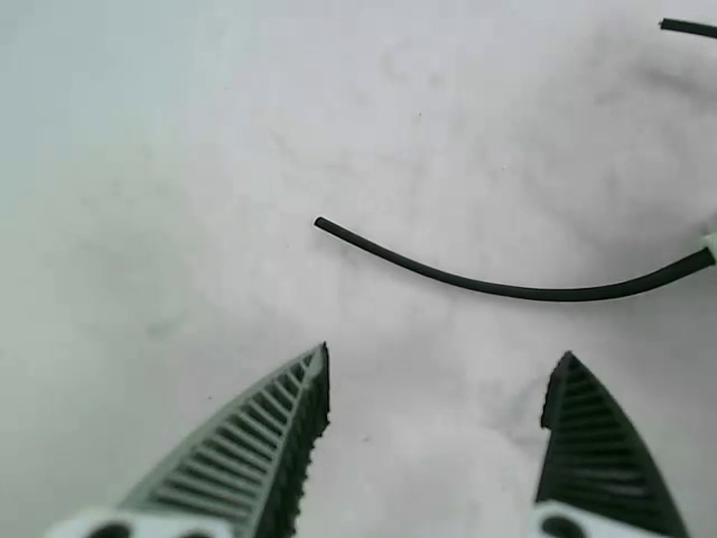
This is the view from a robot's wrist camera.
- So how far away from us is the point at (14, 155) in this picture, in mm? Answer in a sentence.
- The point at (14, 155) lies at roughly 222 millimetres from the camera.
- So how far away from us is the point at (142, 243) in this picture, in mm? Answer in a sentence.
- The point at (142, 243) lies at roughly 198 millimetres from the camera.
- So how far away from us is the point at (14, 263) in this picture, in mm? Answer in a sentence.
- The point at (14, 263) lies at roughly 211 millimetres from the camera.
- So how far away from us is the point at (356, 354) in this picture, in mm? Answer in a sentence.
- The point at (356, 354) lies at roughly 174 millimetres from the camera.
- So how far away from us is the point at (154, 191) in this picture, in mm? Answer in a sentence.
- The point at (154, 191) lies at roughly 202 millimetres from the camera.
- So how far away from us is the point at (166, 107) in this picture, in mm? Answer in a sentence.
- The point at (166, 107) lies at roughly 209 millimetres from the camera.
